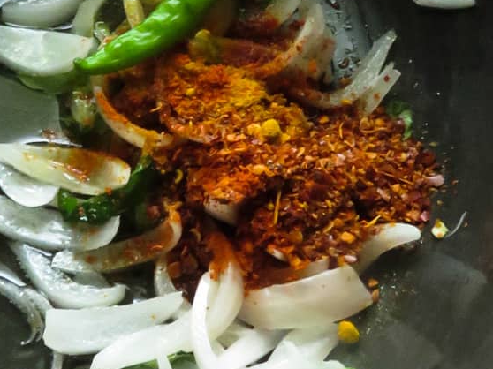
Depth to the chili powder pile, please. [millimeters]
approx. 301mm
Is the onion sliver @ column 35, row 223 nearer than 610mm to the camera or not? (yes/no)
yes
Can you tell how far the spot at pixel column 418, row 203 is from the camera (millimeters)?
approx. 317mm
